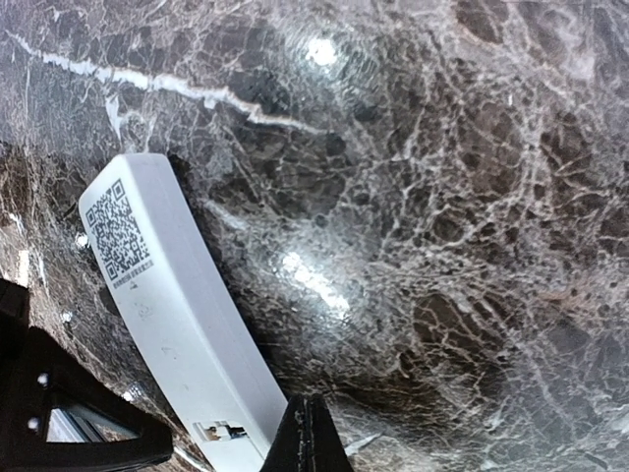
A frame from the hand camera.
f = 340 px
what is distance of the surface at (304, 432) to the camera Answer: 7.2 centimeters
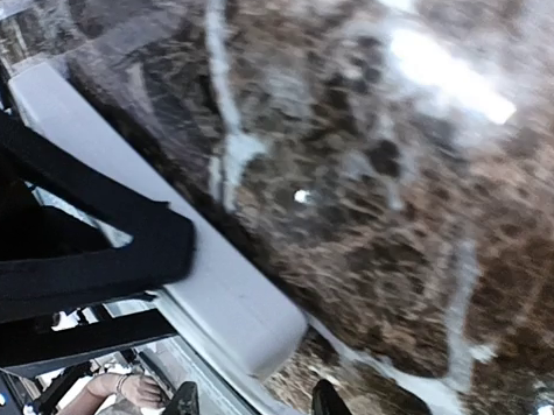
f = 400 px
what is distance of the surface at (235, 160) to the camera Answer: 8.2 centimeters
